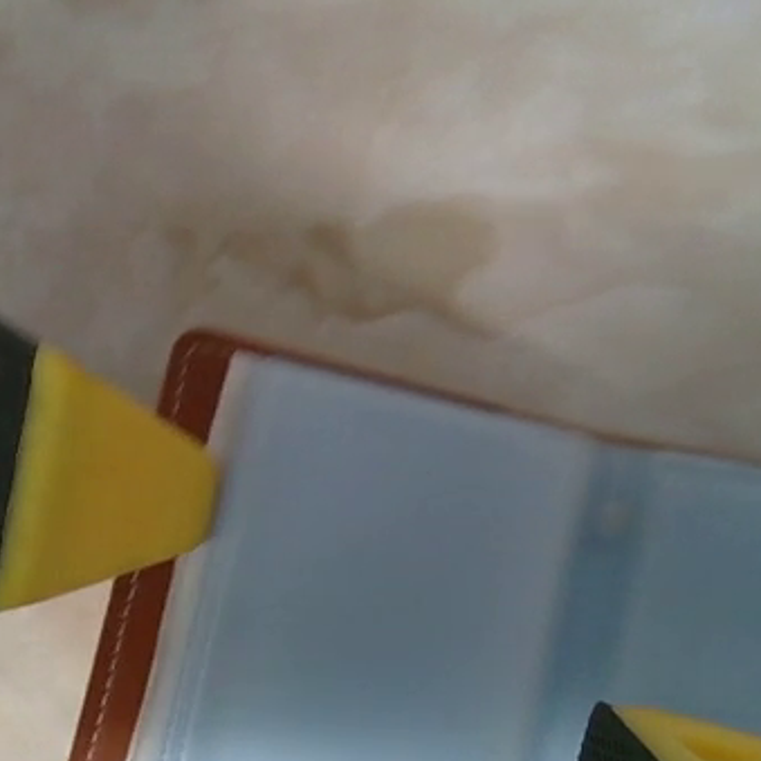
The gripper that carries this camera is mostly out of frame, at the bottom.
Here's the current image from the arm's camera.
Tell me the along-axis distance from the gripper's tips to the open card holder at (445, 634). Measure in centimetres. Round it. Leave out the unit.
4

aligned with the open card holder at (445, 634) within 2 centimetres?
No

